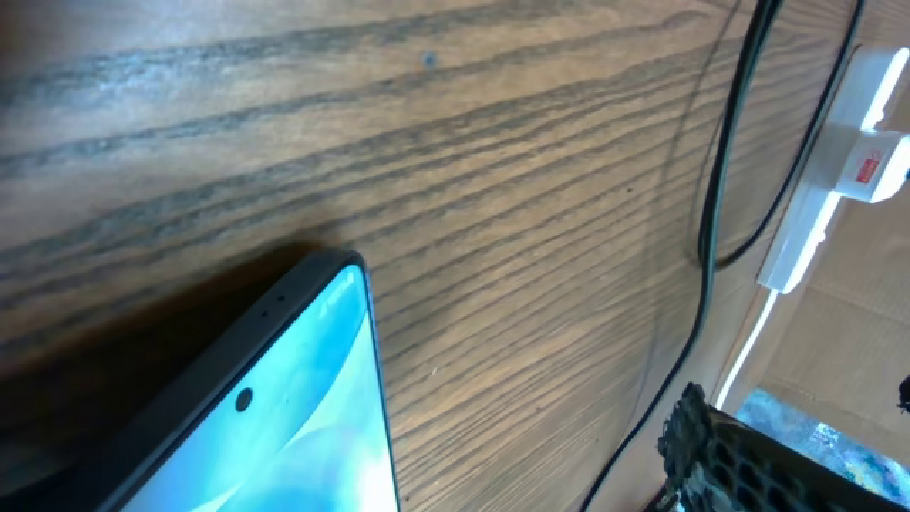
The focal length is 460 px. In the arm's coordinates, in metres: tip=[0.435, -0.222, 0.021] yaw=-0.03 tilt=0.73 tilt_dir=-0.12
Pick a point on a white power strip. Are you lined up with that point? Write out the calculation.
White power strip: at (832, 158)
Going straight down, the gripper lands at: (391, 365)
Error right in the picture ≈ 0.413 m
Error up in the picture ≈ -0.033 m (measured parallel to the ground, though from here the point appears above the landing spot)
Picture right, in the arm's axes = (cos(yaw), sin(yaw)) = (cos(-0.03), sin(-0.03)) = (1.000, -0.030)
Picture up, in the arm's axes = (-sin(yaw), cos(yaw)) = (0.030, 1.000)
Move = error right · picture right + error up · picture up = 0.413 · (1.000, -0.030) + (-0.033) · (0.030, 1.000) = (0.412, -0.045) m
Target = tip + move = (0.435, -0.222) + (0.412, -0.045) = (0.847, -0.267) m
Length of the move = √(0.412² + (-0.045)²) = 0.414 m
Lined up (within 0.02 m)? 0.414 ≥ 0.02, so no
